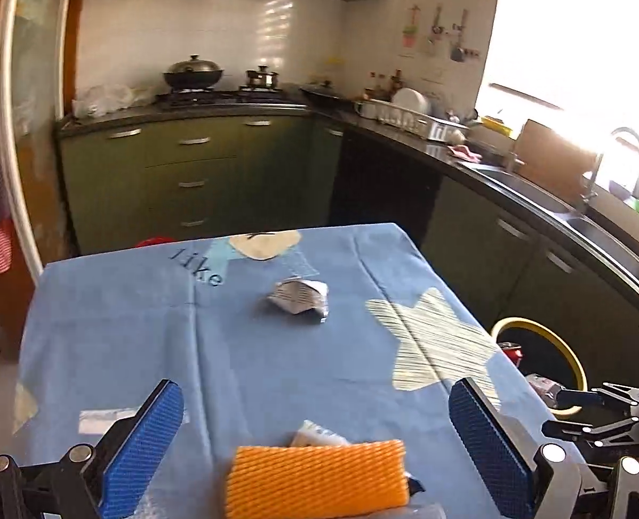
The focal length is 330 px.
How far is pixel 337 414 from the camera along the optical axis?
0.299 meters

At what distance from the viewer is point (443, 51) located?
4.722ft

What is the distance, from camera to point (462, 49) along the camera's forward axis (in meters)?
1.341

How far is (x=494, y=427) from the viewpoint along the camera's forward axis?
7.5cm

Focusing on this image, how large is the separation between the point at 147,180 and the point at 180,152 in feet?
0.668

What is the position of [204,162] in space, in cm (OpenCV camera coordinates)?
(-54.9, -48.1, 147.8)

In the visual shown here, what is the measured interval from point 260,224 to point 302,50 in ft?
4.005

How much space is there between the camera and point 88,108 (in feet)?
3.822

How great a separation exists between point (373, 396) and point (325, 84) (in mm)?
1885

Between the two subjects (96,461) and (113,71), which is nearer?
(96,461)

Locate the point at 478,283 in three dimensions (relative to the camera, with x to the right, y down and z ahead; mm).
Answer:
(526, 68, 999)

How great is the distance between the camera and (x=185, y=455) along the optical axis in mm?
234

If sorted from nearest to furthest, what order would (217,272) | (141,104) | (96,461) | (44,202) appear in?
(96,461), (217,272), (44,202), (141,104)

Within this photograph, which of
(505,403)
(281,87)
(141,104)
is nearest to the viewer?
(505,403)

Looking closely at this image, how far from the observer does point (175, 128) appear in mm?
1317

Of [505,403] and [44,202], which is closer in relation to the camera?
[505,403]

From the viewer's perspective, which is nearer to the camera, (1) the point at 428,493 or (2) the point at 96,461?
(2) the point at 96,461

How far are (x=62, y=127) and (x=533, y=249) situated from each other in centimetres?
183.9

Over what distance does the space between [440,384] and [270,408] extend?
0.657ft

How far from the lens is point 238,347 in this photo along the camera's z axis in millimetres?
353

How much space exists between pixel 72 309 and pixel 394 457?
40.8 centimetres

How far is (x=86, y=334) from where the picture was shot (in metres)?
0.314

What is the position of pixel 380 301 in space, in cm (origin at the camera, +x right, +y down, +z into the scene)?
(8.7, 5.9, 46.4)
